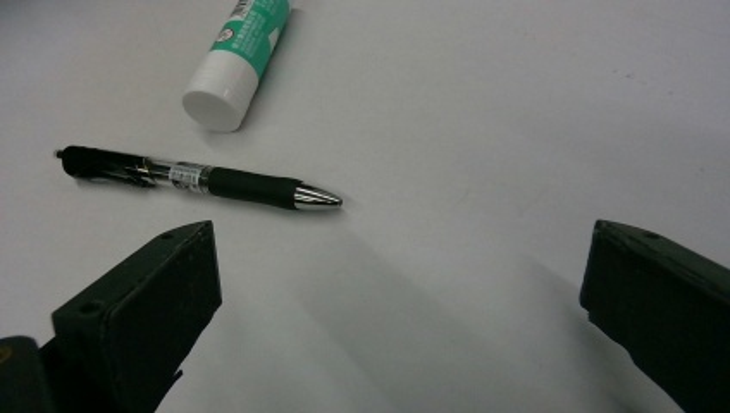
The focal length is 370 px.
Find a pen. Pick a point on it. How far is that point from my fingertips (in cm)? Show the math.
Where the fingertips would meet: pixel (393, 234), depth ≈ 11.2 cm
Pen: pixel (202, 181), depth ≈ 14.7 cm
Ahead = object depth - fingertip depth = 14.7 - 11.2 = 3.5 cm
Right of the fingertips ≈ -7.3 cm
Down from the fingertips ≈ -1.8 cm
Distance = √(ahead² + right² + down²) = √(3.5² + (-7.3)² + (-1.8)²) = 8.3 cm
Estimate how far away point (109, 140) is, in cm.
18.8
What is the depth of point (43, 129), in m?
0.205
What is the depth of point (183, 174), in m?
0.150
